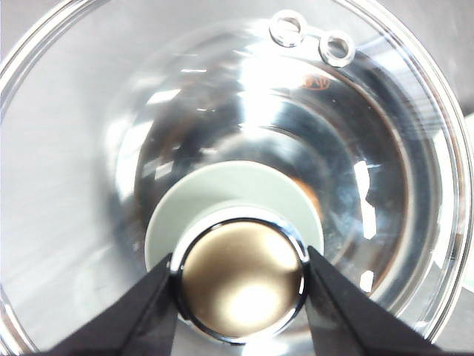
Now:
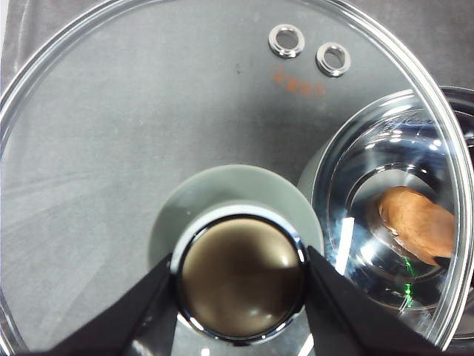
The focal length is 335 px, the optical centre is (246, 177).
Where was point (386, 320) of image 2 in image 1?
on the gripper
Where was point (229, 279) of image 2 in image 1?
moved
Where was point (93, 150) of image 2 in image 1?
out of view
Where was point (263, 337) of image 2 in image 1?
moved
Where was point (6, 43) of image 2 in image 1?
out of view
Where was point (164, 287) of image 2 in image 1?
on the gripper
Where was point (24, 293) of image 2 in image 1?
out of view
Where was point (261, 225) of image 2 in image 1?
moved
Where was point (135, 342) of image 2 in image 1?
on the gripper
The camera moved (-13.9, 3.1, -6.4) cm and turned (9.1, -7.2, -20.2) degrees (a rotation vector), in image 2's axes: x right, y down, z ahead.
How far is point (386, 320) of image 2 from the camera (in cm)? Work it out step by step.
In image 1: it moves with the camera, so can't triangulate
Depth ~ 7.8 cm
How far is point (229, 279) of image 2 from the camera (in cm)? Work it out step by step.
In image 1: it moved, so can't triangulate
Depth ~ 10.2 cm
